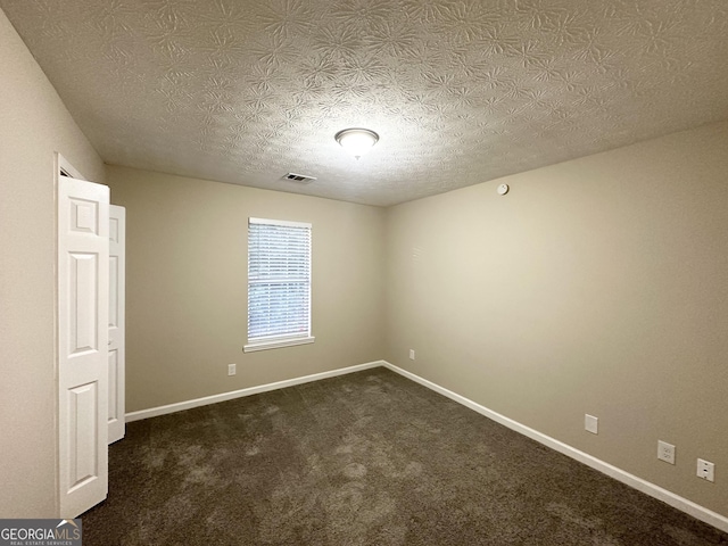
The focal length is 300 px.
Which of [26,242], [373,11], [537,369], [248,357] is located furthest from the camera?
[248,357]

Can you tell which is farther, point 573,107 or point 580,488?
point 580,488

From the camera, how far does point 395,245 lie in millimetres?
4508

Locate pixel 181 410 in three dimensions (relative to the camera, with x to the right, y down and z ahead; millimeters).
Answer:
(-1929, 1448, 3219)

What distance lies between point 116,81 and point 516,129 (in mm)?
2292

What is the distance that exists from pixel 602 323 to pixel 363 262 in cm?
289

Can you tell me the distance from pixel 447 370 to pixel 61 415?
11.1 feet

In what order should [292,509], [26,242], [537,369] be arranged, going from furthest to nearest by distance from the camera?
1. [537,369]
2. [292,509]
3. [26,242]

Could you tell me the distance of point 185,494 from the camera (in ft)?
6.66

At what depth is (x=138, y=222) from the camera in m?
2.99

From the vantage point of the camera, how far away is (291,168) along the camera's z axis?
2.88 m

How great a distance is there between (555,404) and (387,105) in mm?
2759

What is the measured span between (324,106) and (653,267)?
8.00 feet

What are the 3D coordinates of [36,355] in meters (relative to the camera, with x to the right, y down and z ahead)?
(-1.53, 0.38, 1.42)

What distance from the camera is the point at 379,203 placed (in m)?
4.37

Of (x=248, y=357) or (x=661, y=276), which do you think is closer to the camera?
(x=661, y=276)

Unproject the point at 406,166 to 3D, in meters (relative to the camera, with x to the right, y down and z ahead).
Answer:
(0.39, -0.97, 2.79)

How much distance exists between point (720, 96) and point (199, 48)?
8.32 feet

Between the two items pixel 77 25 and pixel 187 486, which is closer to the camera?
pixel 77 25

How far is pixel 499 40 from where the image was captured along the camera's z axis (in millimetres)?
1219

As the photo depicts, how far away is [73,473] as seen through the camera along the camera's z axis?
179 centimetres

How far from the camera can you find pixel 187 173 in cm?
306

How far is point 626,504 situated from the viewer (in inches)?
78.7
